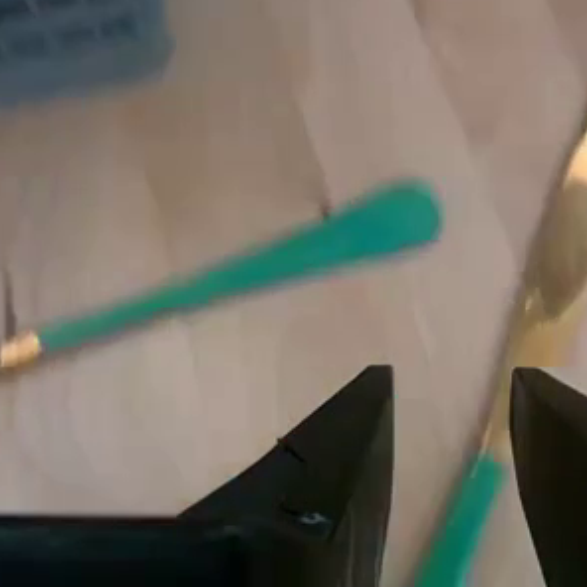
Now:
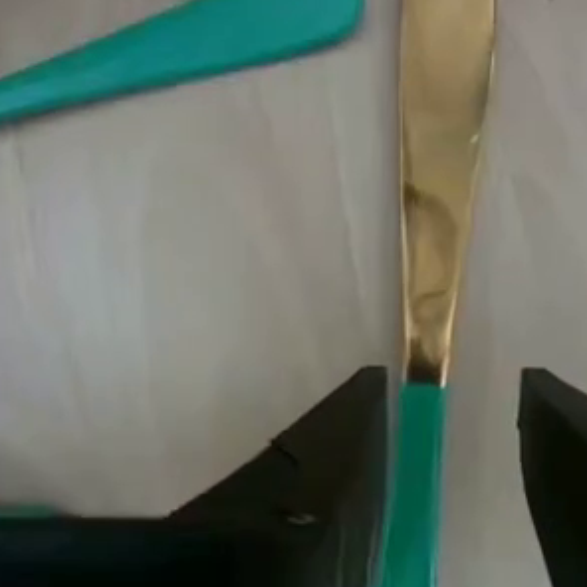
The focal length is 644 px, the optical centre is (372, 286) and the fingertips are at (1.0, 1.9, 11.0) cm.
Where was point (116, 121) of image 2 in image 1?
[256, 309]
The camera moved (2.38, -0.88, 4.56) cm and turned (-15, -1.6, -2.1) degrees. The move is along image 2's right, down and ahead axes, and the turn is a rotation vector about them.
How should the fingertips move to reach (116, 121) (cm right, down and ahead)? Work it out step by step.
Same point in image 1: (256, 309)
Lens distortion: small
With the camera's turn undone = (256, 309) rotated by (15, 1.6, 2.1) degrees = (274, 134)
Shift in x = 274 - 116 = 158 px
Pixels from centre = 274 - 372 = -98 px
Depth = (focal length × move right - pixels from centre × move ahead) / shift = (644 × 2.38 - (-98) × 4.56) / 158 = (1532.72 - (-446.88)) / 158 = 1979.6 / 158 = 12.5 cm
Right of the camera = (x - centre x) × depth / focal length = (116 - 372) × 12.5 / 644 = -5.0 cm
Down from the camera = (y - centre y) × depth / focal length = (121 - 286) × 12.5 / 644 = -3.2 cm
Offset = (right, down, depth) - fingertips = (-5.0, -3.2, 12.5) - (1.0, 1.9, 11.0) = (-6.0, -5.1, 1.5) cm
Between the fingers? no
